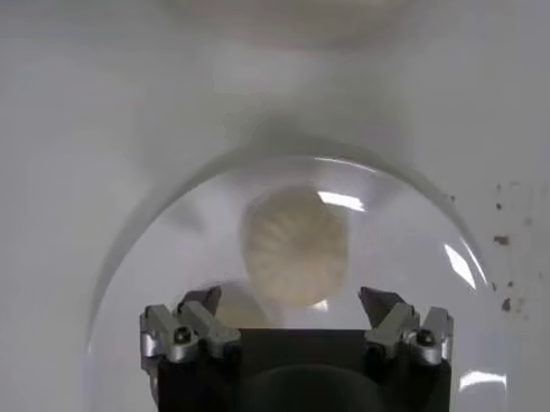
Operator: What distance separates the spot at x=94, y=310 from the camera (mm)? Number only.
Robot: 279
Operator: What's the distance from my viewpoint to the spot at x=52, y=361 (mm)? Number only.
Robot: 272
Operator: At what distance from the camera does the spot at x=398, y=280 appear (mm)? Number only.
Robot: 302
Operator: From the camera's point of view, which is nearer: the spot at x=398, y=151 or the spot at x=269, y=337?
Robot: spot at x=269, y=337
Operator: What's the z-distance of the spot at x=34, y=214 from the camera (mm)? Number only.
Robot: 280
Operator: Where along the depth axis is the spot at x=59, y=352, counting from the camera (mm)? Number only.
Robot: 273
